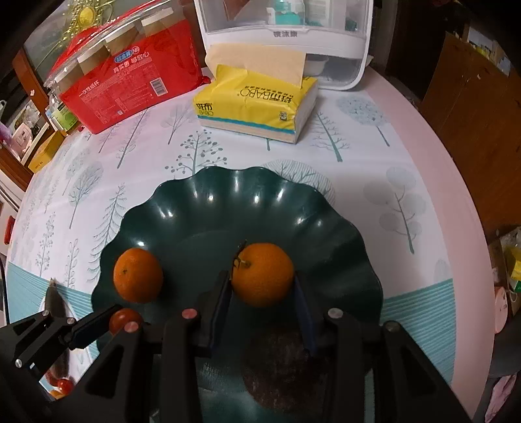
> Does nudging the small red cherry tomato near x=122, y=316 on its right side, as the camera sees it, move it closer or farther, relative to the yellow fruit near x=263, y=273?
Farther.
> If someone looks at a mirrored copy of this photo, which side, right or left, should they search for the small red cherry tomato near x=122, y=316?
Right.
